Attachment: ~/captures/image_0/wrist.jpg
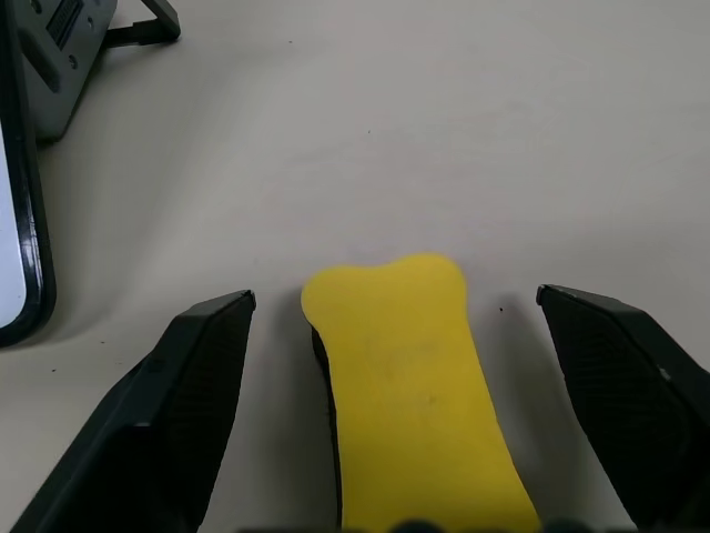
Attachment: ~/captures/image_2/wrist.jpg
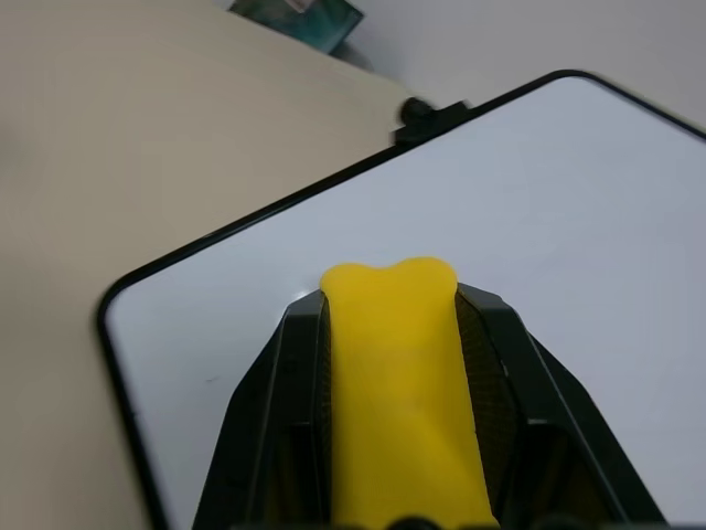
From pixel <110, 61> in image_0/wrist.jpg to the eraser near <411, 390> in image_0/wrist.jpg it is 19 centimeters.
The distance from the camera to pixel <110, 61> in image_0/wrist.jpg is 19 centimeters.
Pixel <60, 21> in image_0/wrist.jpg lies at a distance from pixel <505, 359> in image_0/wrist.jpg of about 18 centimeters.
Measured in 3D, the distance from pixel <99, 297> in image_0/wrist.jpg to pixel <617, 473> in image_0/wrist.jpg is 12 centimeters.
